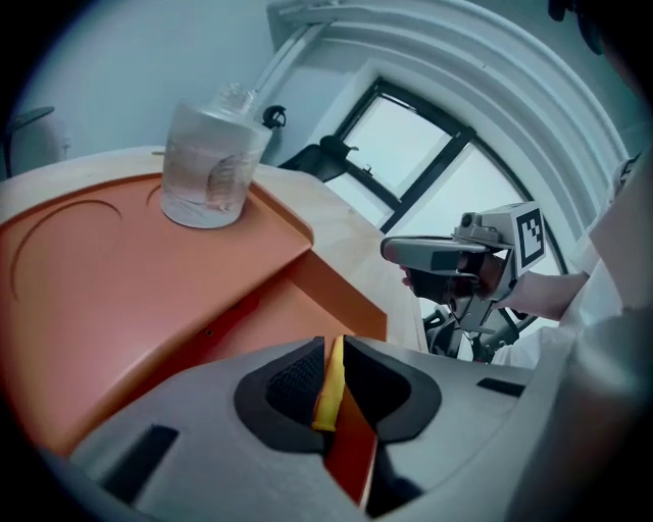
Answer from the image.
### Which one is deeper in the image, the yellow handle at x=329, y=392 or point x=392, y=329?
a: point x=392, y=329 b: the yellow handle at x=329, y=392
a

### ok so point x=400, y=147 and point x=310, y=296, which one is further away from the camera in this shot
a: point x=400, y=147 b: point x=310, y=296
a

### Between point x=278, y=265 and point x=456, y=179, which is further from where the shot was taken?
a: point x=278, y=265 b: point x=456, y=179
b

